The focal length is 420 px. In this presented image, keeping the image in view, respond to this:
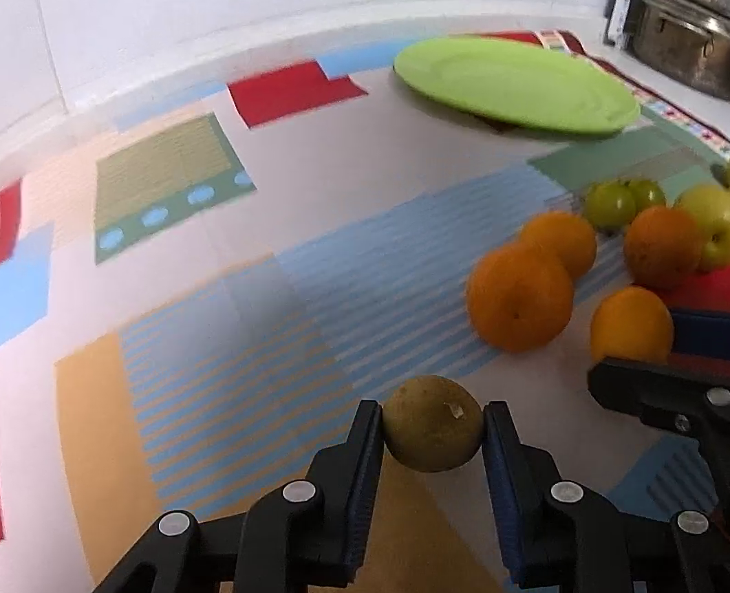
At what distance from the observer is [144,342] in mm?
173

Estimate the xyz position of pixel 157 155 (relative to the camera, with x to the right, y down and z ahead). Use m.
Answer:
(-0.160, -0.104, 0.280)

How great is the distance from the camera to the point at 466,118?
0.292 metres

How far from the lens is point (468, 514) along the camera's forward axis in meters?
0.120

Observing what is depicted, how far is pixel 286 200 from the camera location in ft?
0.756

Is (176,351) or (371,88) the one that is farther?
(371,88)

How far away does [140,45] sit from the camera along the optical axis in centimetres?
28.2

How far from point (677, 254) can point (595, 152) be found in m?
0.142

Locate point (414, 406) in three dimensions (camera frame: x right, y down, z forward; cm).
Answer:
(1.2, 2.8, 10.5)

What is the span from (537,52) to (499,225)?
29.6 cm

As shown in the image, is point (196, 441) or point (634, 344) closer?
point (634, 344)

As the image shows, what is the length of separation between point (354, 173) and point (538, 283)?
14.4 cm

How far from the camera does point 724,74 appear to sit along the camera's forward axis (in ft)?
1.202

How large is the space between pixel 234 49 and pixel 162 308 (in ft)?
0.867

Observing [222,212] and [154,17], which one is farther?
[154,17]

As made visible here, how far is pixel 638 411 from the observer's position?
10.6 cm

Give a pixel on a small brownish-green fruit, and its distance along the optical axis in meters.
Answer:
[432,422], 0.102 meters

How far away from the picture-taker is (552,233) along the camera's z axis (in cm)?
16.6
